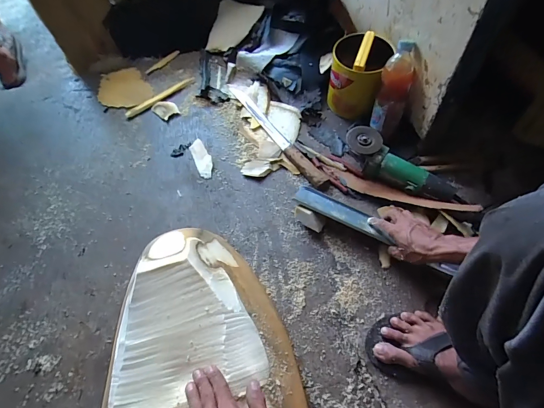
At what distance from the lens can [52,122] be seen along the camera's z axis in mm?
919

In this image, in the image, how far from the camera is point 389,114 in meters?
0.76

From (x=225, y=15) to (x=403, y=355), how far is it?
1.10m

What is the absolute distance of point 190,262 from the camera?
1.677 feet

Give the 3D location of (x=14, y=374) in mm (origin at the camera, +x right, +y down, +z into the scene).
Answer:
(-487, 322, 599)

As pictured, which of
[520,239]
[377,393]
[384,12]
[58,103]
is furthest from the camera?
[58,103]

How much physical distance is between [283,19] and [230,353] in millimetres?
947

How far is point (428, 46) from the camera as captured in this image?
2.143ft

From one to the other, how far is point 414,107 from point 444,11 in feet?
0.69

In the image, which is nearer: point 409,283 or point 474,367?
point 474,367

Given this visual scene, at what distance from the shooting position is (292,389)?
19.23 inches

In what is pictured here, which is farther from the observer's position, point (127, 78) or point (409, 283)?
point (127, 78)

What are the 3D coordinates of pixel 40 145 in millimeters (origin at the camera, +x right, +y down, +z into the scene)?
(-647, -163, 885)

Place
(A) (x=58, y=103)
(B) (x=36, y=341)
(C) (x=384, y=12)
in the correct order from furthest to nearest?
(A) (x=58, y=103), (C) (x=384, y=12), (B) (x=36, y=341)

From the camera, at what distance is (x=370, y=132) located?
2.448 feet

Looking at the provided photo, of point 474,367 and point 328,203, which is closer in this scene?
point 474,367

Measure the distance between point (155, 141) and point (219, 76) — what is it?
0.971 ft

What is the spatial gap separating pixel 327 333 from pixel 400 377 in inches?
5.60

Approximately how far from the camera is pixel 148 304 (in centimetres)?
49.6

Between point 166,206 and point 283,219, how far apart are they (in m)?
0.29

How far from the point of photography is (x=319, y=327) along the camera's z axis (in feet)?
2.02

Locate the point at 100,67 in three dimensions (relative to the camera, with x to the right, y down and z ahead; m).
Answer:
(-0.578, -0.459, 1.067)

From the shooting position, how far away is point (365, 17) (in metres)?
0.91
